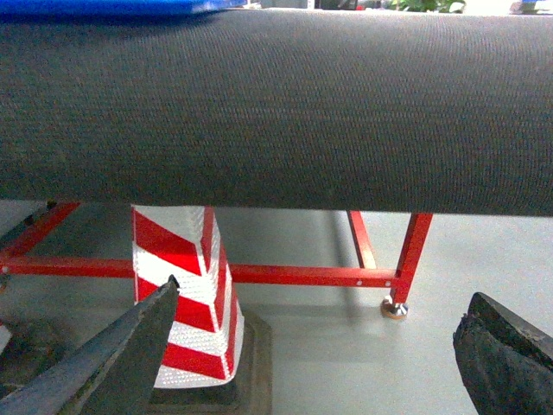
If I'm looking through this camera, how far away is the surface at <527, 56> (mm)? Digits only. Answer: 148
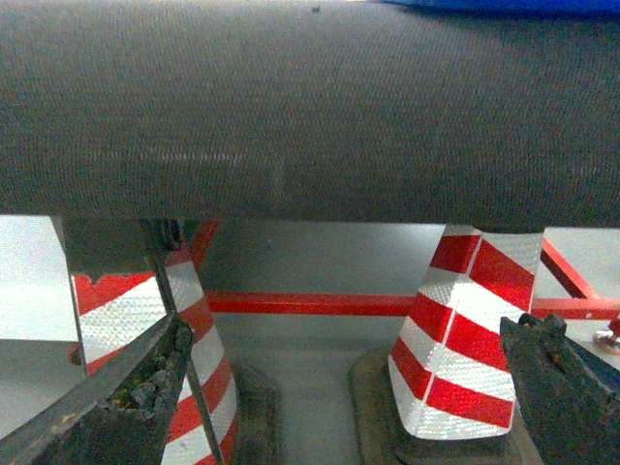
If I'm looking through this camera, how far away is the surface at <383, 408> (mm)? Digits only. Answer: 870
